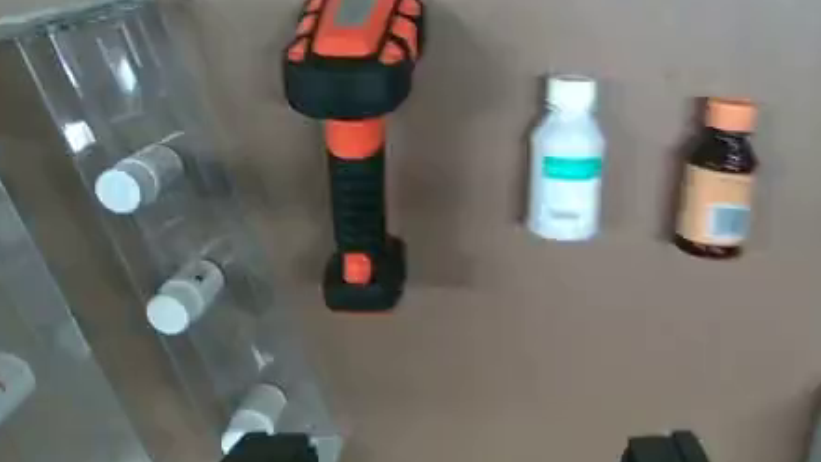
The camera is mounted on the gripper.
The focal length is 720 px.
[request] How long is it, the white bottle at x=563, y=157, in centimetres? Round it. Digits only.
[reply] 10
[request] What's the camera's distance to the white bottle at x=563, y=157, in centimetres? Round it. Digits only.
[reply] 44
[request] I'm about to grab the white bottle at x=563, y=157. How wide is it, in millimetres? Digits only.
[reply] 47
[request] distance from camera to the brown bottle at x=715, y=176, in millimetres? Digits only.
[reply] 448
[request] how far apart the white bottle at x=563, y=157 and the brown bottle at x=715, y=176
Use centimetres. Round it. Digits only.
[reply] 10
